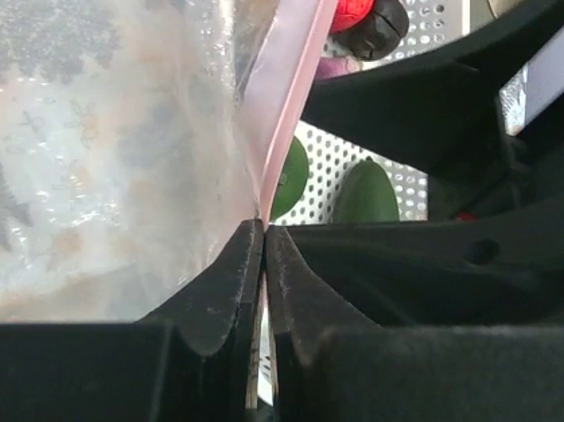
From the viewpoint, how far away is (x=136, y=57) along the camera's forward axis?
34.1 cm

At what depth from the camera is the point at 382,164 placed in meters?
0.504

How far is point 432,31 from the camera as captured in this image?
0.436 meters

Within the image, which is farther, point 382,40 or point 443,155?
point 382,40

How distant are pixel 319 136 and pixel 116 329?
0.431 m

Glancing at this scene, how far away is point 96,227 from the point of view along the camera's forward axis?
352mm

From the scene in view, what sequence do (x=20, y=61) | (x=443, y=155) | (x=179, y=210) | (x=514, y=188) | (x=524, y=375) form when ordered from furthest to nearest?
1. (x=179, y=210)
2. (x=20, y=61)
3. (x=443, y=155)
4. (x=514, y=188)
5. (x=524, y=375)

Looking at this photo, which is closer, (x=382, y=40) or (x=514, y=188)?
(x=514, y=188)

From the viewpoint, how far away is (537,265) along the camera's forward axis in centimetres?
13.4

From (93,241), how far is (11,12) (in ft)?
0.494

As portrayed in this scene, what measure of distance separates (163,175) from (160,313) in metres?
0.300

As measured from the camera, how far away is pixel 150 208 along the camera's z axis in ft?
1.227

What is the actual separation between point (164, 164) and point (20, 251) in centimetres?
11.0

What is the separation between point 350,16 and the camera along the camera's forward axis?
1.211 ft

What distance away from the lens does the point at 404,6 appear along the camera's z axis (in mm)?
444

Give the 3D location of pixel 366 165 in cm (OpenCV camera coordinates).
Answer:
(7.6, -4.1, 47.3)

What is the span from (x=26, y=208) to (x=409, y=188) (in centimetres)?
32.7

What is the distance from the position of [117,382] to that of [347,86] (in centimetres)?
20.7

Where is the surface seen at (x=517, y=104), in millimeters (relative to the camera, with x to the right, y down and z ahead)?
(302, -137, 672)

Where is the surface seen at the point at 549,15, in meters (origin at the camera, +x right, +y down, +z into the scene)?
(0.099, -0.072, 0.190)

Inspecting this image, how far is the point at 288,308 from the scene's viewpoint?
0.286ft

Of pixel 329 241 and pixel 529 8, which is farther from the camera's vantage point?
pixel 529 8

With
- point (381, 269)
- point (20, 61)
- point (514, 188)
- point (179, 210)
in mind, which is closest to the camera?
point (381, 269)
